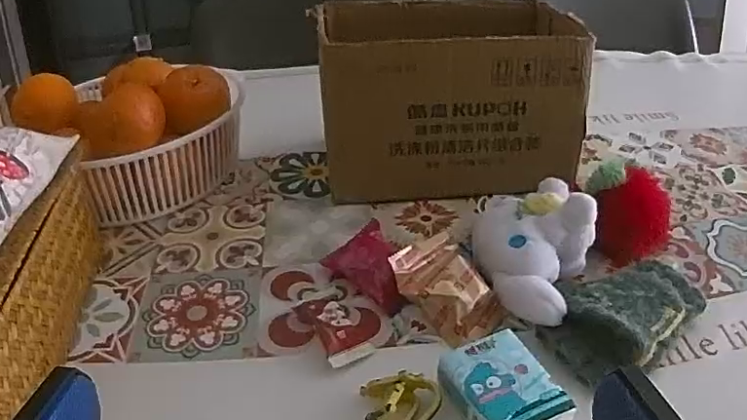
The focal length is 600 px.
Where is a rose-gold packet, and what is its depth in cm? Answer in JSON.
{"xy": [436, 276], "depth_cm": 39.6}
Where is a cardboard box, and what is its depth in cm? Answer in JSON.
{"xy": [441, 99], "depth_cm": 48.2}
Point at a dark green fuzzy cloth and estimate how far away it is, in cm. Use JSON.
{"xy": [620, 320], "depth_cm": 34.1}
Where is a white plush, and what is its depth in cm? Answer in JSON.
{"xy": [534, 240], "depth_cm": 39.6}
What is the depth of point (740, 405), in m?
0.307
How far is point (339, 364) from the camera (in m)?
0.365
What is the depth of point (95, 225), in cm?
48.2
